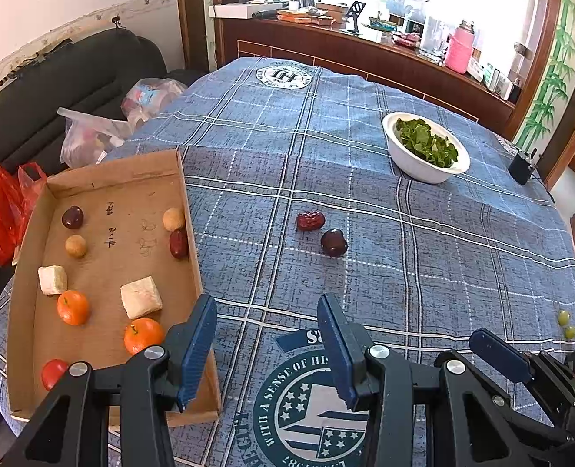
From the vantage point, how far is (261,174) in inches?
13.42

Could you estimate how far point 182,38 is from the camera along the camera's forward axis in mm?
1027

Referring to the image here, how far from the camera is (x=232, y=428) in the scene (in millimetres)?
171

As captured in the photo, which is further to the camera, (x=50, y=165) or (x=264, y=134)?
(x=50, y=165)

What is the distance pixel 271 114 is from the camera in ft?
1.447

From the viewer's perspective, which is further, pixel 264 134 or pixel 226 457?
pixel 264 134

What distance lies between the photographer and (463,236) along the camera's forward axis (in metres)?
0.313

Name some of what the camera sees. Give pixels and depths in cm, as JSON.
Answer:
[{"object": "dark round plum", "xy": [334, 242], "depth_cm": 26.7}, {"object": "cardboard tray", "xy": [114, 177], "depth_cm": 29.5}, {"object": "wrinkled red date", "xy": [310, 220], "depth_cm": 28.5}]

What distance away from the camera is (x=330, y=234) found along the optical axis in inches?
10.67

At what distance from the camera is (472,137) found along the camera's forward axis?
1.589 feet

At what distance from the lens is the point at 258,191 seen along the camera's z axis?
1.071 feet

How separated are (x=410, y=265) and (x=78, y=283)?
0.362 meters

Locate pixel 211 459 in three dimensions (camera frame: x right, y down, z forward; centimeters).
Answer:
(-5.5, 18.0, 14.9)

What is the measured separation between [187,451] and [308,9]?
46.58 inches

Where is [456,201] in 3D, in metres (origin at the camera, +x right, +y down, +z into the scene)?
(0.252, -0.046, 0.339)

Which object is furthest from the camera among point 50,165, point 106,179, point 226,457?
point 50,165

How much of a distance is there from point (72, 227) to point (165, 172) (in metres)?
0.142

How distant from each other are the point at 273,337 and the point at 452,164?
0.350 meters
